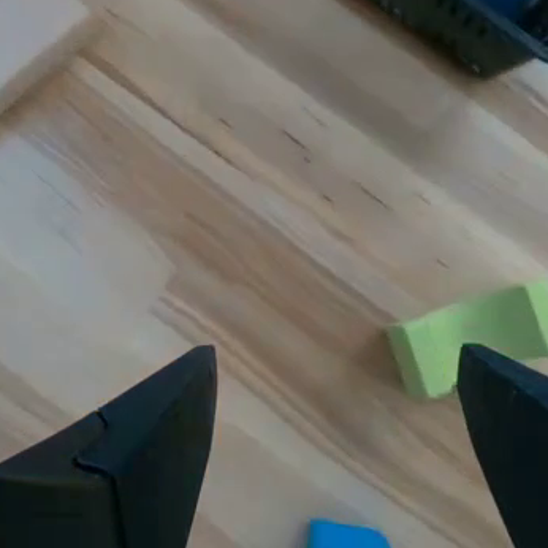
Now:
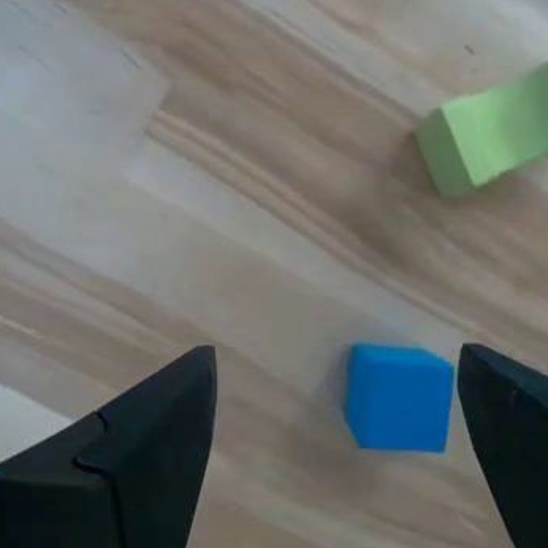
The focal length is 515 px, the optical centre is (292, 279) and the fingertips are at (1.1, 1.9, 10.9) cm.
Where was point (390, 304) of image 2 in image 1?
[349, 484]
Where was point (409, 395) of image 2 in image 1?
out of view
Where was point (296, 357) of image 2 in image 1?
[262, 527]
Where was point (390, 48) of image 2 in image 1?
[371, 257]
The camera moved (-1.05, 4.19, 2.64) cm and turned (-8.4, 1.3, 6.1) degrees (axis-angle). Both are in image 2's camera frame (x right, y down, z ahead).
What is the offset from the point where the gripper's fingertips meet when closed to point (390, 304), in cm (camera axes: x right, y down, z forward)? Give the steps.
Same point in image 1: (349, 484)
Lens distortion: small
Corrected for the turn = (349, 484) rotated by (8.4, -1.3, -6.1) degrees = (351, 394)
Shift in y = 394 - 304 = 90 px
Pixels from centre = 394 - 279 = 115 px
Depth = (focal length * move down - pixels from centre * move ahead) / shift = (515 * 4.19 - 115 * 2.64) / 90 = (2157.85 - 303.6) / 90 = 1854.25 / 90 = 20.6 cm
Right of the camera = (x - centre x) * depth / focal length = (390 - 292) * 20.6 / 515 = 3.9 cm
Down from the camera = (y - centre y) * depth / focal length = (304 - 279) * 20.6 / 515 = 1.0 cm
Offset = (right, down, depth) - fingertips = (3.9, 1.0, 20.6) - (1.1, 1.9, 10.9) = (2.8, -0.9, 9.7) cm
Would closing now pinch that exact spot? no
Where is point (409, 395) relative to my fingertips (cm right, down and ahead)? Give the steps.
Same point in image 1: out of view, so can't triangulate
Estimated depth: about 17.1 cm
Right of the camera = (x - centre x) * depth / focal length = (409 - 292) * 17.1 / 515 = 3.9 cm
Down from the camera = (y - centre y) * depth / focal length = (395 - 279) * 17.1 / 515 = 3.9 cm
Offset = (right, down, depth) - fingertips = (3.9, 3.9, 17.1) - (1.1, 1.9, 10.9) = (2.8, 2.0, 6.2) cm
Would closing now pinch that exact spot? no
